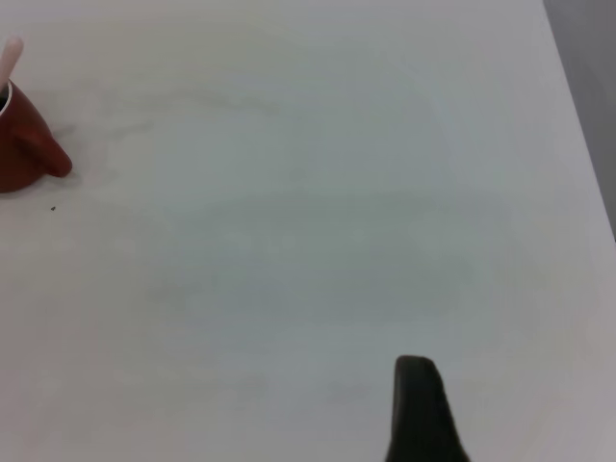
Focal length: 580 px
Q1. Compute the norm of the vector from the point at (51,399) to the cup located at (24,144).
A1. 213 millimeters

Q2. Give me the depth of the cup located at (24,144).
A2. 500 millimeters

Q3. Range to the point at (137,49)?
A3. 653 millimeters

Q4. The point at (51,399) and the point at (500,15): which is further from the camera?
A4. the point at (500,15)

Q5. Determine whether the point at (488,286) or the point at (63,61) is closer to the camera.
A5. the point at (488,286)

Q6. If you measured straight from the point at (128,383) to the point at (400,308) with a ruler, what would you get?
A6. 233 millimeters

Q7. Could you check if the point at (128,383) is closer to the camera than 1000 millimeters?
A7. yes

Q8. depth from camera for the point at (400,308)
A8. 504 millimeters

